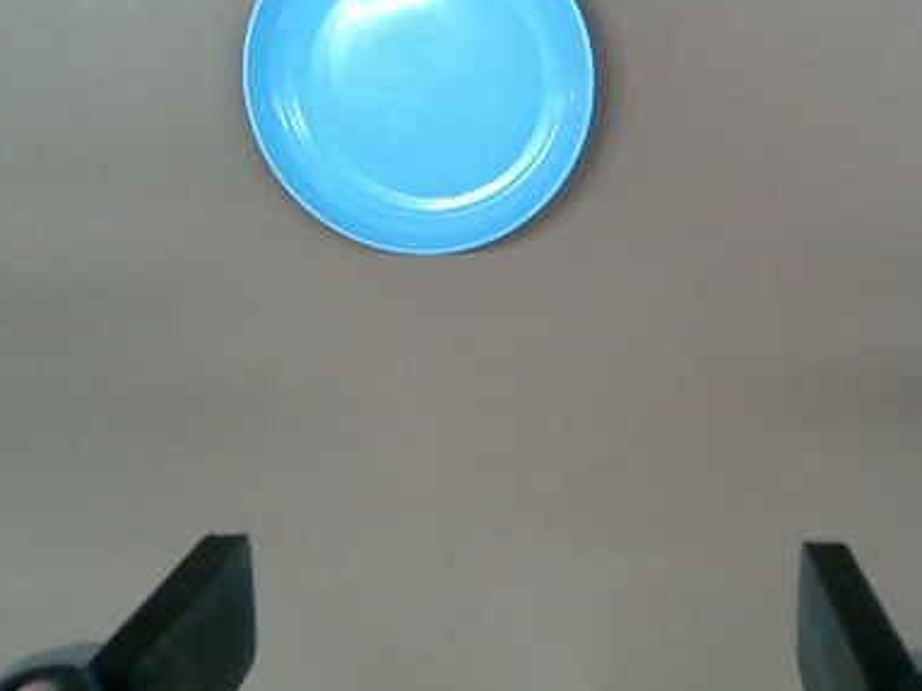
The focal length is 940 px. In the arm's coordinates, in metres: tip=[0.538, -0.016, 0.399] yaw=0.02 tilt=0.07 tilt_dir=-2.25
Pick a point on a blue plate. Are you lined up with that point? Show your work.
Blue plate: at (417, 75)
Going straight down, the gripper lands at: (600, 212)
Error right in the picture ≈ -0.106 m
Error up in the picture ≈ 0.082 m
Picture right, in the arm's axes = (cos(yaw), sin(yaw)) = (cos(0.02), sin(0.02)) = (1.000, 0.020)
Picture up, in the arm's axes = (-sin(yaw), cos(yaw)) = (-0.020, 1.000)
Move = error right × picture right + error up × picture up = -0.106 × (1.000, 0.020) + 0.082 × (-0.020, 1.000) = (-0.108, 0.080) m
Target = tip + move = (0.538, -0.016) + (-0.108, 0.080) = (0.430, 0.064) m
Length of the move = √((-0.108)² + 0.080²) = 0.134 m
Lined up (within 0.02 m)? 0.134 ≥ 0.02, so no
